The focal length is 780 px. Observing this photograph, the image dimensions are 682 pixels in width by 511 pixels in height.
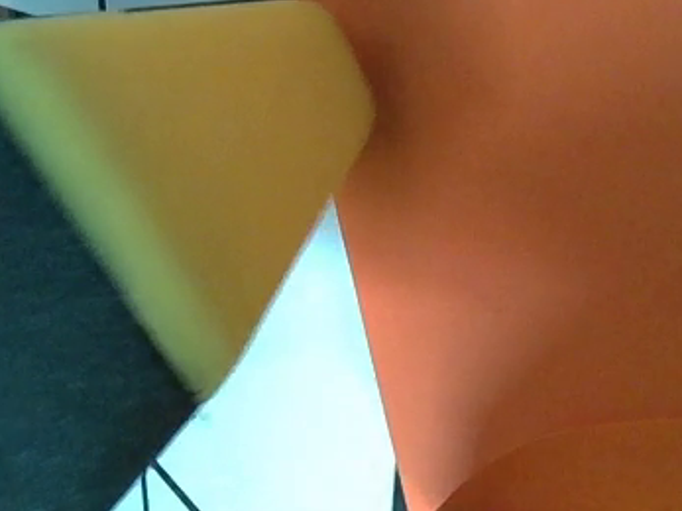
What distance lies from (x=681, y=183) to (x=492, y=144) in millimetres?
23

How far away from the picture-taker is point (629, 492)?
7.7 centimetres

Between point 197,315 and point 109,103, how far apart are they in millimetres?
19

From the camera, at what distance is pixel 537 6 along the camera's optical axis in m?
0.075

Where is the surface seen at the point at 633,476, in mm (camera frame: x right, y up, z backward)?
(30, -23, -76)

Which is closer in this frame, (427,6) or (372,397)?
(427,6)

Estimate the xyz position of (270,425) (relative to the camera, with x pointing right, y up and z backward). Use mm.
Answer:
(-13, -31, -141)

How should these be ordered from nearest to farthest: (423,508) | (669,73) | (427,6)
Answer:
1. (669,73)
2. (427,6)
3. (423,508)

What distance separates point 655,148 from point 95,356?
5.2cm

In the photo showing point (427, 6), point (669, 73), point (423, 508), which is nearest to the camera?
point (669, 73)

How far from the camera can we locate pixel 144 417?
68 mm

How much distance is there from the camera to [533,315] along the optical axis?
3.30 inches

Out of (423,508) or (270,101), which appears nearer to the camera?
(270,101)

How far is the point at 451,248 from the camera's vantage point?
92 mm

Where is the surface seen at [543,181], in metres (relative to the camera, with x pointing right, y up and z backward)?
(0.021, 0.008, -0.079)

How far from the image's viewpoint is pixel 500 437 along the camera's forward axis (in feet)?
0.301

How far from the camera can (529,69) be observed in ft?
0.254

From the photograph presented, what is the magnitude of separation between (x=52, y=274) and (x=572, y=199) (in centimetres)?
4.8

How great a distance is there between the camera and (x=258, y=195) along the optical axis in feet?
0.240

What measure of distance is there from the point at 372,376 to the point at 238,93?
0.052m

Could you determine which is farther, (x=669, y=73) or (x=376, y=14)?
(x=376, y=14)

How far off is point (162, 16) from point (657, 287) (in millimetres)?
51

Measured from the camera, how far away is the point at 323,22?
85mm
